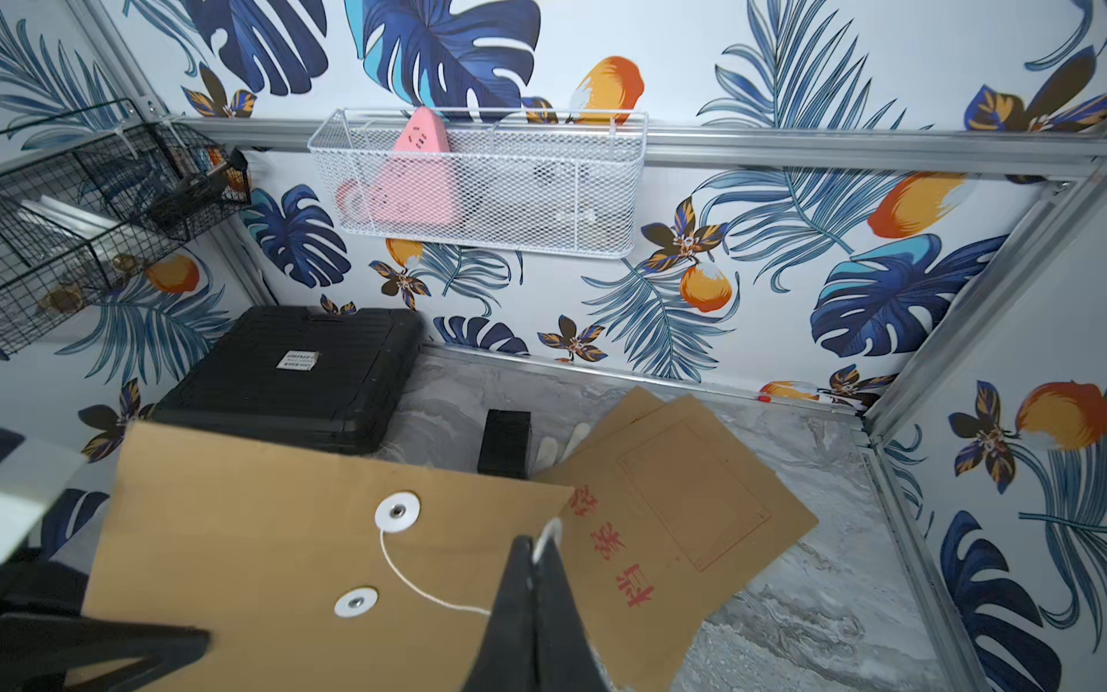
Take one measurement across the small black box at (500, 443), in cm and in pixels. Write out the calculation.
True size ≈ 7.0 cm
Endpoints: (482, 442), (528, 445)
Size in pixels = √((528 - 482)² + (445 - 442)²) = 46 px
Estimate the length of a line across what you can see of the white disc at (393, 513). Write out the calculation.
True size ≈ 2.7 cm
Endpoints: (376, 523), (419, 501)
Size in pixels = √((419 - 376)² + (523 - 501)²) = 48 px
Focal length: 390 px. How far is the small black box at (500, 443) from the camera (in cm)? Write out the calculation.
Distance = focal length · true size / size in pixels = 390 · 7.0 / 46 = 59.3 cm
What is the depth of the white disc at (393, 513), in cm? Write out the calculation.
Distance = focal length · true size / size in pixels = 390 · 2.7 / 48 = 21.9 cm
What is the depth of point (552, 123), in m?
0.497
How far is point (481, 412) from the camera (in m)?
0.689
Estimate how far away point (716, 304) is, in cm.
61.4
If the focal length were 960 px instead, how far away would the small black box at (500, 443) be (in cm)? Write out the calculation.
Distance = focal length · true size / size in pixels = 960 · 7.0 / 46 = 146.1 cm
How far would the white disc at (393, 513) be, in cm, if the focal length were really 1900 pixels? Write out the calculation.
Distance = focal length · true size / size in pixels = 1900 · 2.7 / 48 = 106.9 cm
